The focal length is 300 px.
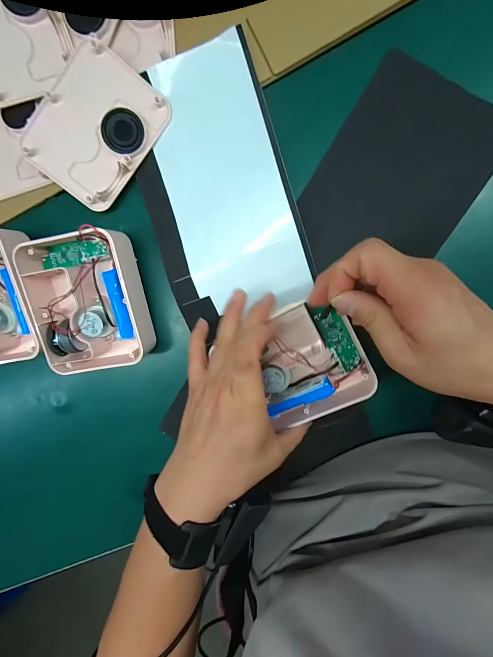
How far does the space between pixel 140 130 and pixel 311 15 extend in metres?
0.195

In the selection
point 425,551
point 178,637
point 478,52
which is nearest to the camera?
point 425,551

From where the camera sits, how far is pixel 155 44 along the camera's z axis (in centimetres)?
29.8

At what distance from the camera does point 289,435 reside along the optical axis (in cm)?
26.2

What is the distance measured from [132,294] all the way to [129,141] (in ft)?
0.481

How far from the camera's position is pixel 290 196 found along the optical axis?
0.266m

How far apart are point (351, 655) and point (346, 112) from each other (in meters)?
0.397

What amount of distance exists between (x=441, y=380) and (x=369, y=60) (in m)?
0.300

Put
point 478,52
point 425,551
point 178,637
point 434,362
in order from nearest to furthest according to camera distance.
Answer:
1. point 434,362
2. point 425,551
3. point 178,637
4. point 478,52

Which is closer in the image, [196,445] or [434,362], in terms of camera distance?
[434,362]

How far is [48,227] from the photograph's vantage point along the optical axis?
1.034ft

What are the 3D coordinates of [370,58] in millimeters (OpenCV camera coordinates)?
(116, -253, 284)

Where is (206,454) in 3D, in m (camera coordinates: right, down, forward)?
(-0.029, 0.093, 0.225)

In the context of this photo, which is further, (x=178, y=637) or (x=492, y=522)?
(x=178, y=637)

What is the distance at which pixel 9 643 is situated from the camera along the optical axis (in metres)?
1.166

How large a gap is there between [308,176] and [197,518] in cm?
31.0

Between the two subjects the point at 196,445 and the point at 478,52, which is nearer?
the point at 196,445

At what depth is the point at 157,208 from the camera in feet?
1.006

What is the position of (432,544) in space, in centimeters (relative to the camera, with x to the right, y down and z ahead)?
(12.4, 14.5, 20.4)

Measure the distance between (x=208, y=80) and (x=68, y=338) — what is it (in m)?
0.274

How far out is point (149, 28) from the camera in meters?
0.297

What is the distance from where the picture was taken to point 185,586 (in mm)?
252

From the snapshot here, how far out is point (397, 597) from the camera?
17.4 centimetres
